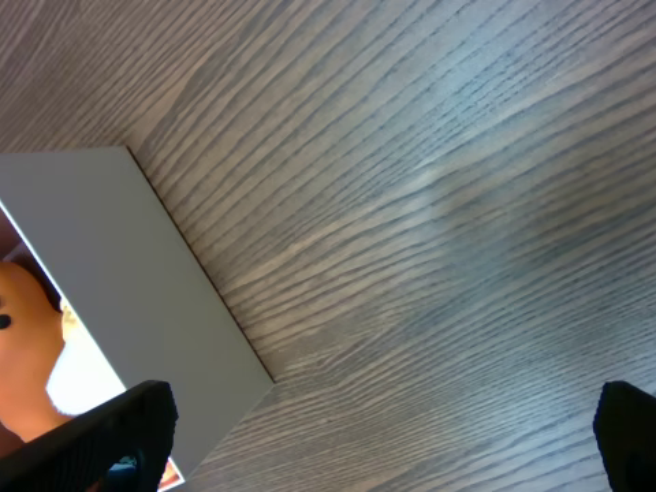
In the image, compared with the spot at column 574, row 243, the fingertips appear lower.
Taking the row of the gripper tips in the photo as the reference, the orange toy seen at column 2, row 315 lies above it.
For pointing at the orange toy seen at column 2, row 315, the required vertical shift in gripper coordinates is down.
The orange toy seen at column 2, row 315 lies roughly 13 inches from the fingertips.
